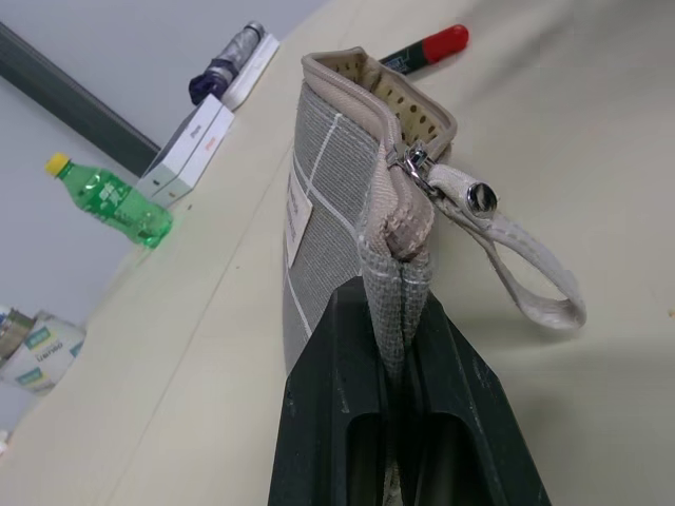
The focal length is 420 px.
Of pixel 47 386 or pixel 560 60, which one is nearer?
pixel 560 60

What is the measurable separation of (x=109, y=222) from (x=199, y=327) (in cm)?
28.0

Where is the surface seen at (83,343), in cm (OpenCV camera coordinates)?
(-31.8, 11.1, 51.7)

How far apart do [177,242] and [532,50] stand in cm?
40.6

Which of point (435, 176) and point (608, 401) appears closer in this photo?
point (435, 176)

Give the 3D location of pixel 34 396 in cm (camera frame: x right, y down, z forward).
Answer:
(-38.8, 18.2, 52.6)

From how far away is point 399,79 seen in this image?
176 millimetres

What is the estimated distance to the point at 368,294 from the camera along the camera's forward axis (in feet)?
0.217

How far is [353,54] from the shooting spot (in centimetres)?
17.6

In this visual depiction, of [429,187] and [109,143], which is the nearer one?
[429,187]

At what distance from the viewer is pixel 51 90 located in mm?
821

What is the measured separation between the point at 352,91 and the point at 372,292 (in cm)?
8.4

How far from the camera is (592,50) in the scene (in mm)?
191

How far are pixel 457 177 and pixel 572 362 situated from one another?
72mm

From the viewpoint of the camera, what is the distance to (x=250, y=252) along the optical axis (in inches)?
12.94

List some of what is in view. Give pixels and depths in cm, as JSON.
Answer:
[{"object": "red marker", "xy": [428, 47], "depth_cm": 29.3}]

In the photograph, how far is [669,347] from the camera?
4.05 inches

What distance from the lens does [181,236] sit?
0.490 meters
